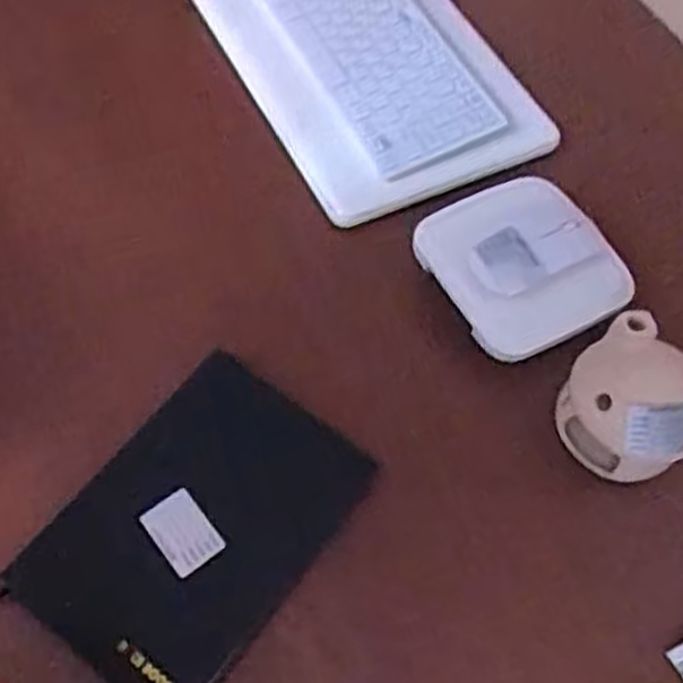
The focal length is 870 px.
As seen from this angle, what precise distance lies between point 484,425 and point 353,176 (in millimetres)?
236

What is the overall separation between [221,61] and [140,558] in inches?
19.99

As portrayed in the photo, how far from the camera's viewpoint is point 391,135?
72.9 cm

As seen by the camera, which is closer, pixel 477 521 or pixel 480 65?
pixel 477 521

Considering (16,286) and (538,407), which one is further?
(16,286)

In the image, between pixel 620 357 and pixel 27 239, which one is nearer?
pixel 620 357

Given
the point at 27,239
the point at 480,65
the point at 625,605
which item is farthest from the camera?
the point at 27,239

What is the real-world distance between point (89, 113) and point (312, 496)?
0.506 m

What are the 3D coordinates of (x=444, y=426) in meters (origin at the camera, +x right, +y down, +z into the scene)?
(0.076, 0.063, 0.649)

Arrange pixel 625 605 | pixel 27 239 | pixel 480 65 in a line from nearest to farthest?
pixel 625 605 → pixel 480 65 → pixel 27 239

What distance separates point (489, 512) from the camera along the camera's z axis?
24.46 inches

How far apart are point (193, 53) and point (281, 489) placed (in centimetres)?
47.9

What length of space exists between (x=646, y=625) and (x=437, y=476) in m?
0.164

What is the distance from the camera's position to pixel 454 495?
0.628 metres

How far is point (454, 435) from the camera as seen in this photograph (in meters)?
0.647

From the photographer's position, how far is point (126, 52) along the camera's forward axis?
3.097 feet

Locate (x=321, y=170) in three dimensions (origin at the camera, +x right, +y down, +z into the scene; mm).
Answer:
(-17, -148, 743)

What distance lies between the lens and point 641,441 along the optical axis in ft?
1.911

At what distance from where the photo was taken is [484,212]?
67.4 cm

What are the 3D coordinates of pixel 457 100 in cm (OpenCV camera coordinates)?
(9.9, -20.6, 74.0)

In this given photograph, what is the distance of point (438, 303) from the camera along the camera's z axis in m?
0.685

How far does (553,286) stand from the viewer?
0.640 m

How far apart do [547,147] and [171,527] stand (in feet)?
1.480
